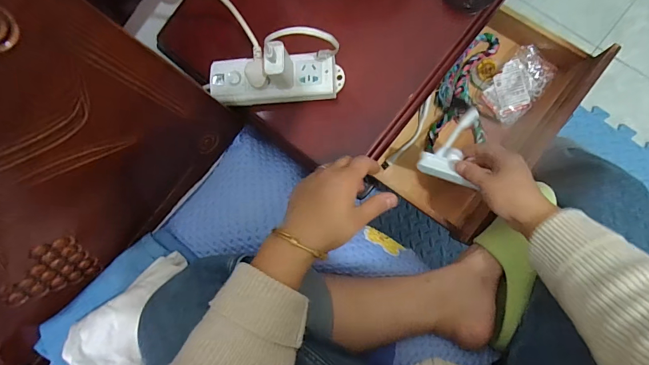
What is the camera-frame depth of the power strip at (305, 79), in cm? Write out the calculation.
Opposite edges: (209, 85), (344, 74)
Real size across the view ~ 18.3 cm
Apparent size = sqrt((344 - 209)**2 + (85 - 74)**2) = 135 px
Focal length ~ 360 px
Distance from the camera = focal length * real size / apparent size = 360 * 18.3 / 135 = 48.8 cm
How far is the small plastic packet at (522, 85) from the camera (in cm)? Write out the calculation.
Opposite edges: (539, 51), (485, 115)
Real size across the view ~ 14.6 cm
Apparent size = sqrt((539 - 485)**2 + (115 - 51)**2) = 84 px
Distance from the camera = focal length * real size / apparent size = 360 * 14.6 / 84 = 62.6 cm
